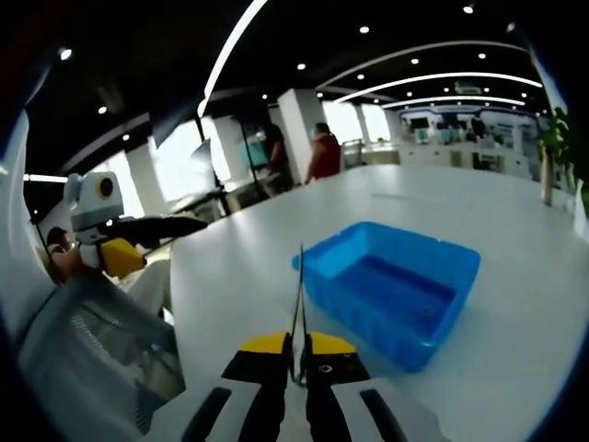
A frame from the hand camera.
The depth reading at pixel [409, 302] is 17 centimetres.
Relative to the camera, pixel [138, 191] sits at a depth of 310 centimetres.
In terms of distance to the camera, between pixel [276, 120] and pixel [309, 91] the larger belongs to pixel [276, 120].
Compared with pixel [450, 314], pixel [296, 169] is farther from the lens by 442 centimetres.
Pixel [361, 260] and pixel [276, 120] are 501 centimetres apart.
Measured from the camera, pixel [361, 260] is 26 centimetres away.
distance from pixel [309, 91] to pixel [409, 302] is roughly 468 centimetres
